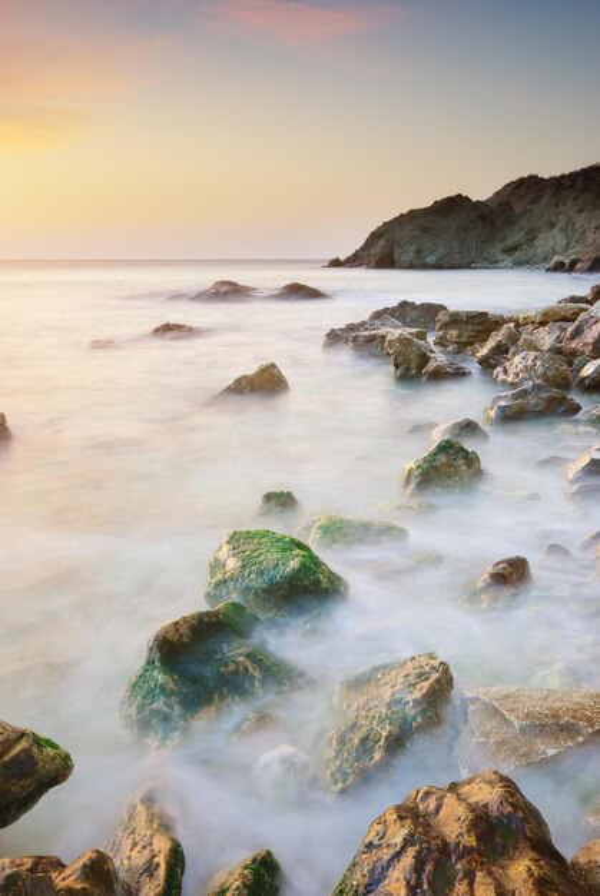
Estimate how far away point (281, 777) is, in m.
2.75
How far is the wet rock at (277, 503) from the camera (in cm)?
557.0
